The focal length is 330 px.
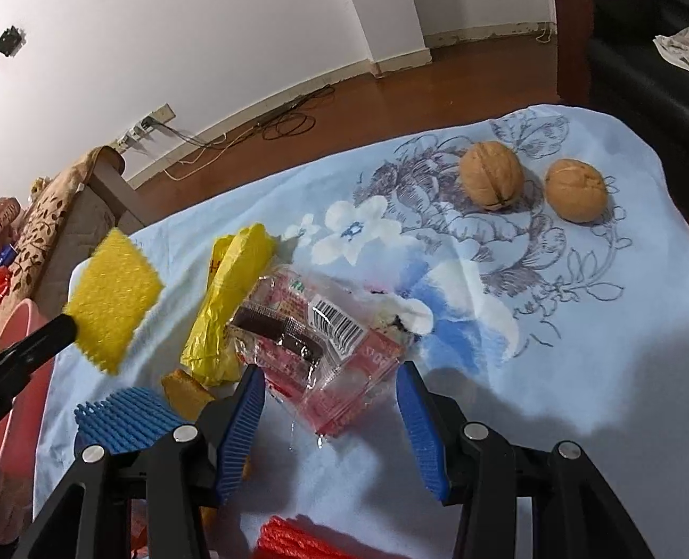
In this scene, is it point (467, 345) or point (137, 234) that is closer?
point (467, 345)

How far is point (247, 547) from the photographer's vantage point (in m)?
0.111

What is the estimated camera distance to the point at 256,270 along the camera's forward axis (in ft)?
0.617

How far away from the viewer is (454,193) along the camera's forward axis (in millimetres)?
179

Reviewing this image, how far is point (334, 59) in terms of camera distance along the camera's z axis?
1.342m

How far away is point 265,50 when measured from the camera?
1231 mm

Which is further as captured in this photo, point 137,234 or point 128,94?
point 128,94

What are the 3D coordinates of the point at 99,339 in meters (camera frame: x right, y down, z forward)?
(-0.143, 0.034, 0.150)

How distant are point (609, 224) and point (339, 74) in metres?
1.612

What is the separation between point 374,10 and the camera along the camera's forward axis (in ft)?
3.545

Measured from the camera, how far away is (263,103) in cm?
143.0

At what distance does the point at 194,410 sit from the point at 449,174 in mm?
193

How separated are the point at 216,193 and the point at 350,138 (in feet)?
1.888

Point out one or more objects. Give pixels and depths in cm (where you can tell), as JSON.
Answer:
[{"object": "clear red snack packet", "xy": [322, 348]}, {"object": "yellow bag", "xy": [229, 308], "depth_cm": 17.0}]

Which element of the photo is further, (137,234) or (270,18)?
(270,18)

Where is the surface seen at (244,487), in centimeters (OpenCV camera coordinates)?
(-4.7, 9.9, 12.9)

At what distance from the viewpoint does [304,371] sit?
0.460ft

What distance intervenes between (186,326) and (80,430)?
9.8cm
